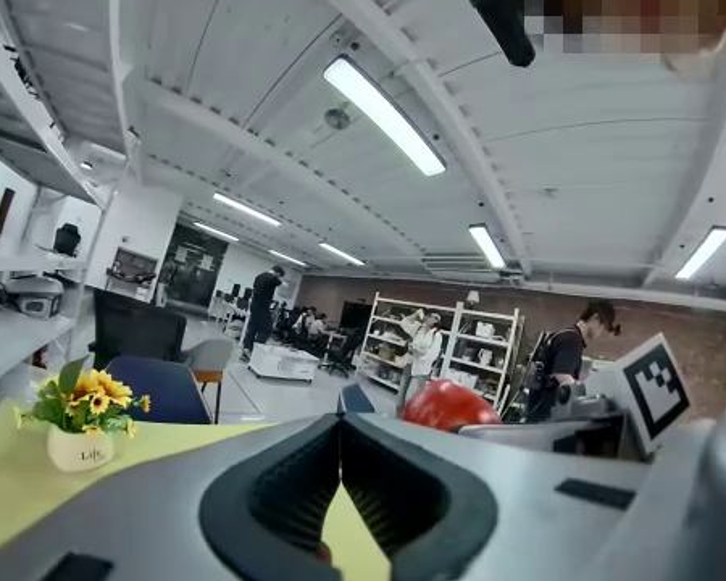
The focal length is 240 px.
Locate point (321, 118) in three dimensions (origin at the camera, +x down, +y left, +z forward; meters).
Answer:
(-1.691, 0.364, 2.082)

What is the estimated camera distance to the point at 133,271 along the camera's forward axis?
11.821 ft

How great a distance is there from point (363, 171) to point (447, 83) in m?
1.53

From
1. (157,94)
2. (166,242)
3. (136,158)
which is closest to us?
(157,94)

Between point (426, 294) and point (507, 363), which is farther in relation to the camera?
point (426, 294)

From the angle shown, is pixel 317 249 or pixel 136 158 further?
pixel 317 249

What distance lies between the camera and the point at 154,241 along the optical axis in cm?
382.6

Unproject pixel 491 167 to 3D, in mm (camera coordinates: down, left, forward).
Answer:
(-1213, -1289, 2172)

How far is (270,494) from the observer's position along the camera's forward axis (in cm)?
5.8

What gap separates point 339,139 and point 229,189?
2.78 metres

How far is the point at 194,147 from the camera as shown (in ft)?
9.00

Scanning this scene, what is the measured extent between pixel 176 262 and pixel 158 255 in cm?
43.4

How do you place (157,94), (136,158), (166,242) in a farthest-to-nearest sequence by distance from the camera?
(166,242), (136,158), (157,94)

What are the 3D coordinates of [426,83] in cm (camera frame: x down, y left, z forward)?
(-135.4, -45.2, 131.8)

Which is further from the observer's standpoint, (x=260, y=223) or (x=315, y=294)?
(x=315, y=294)

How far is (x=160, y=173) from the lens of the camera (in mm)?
3449

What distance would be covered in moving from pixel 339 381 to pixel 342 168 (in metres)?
3.62

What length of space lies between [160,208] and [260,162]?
9.138 ft

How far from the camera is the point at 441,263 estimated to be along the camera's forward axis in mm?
4747

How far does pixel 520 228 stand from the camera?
3107mm

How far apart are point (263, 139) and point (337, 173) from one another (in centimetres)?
102.4

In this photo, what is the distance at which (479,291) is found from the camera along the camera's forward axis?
182.41 inches

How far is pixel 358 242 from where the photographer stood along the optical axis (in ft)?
16.71
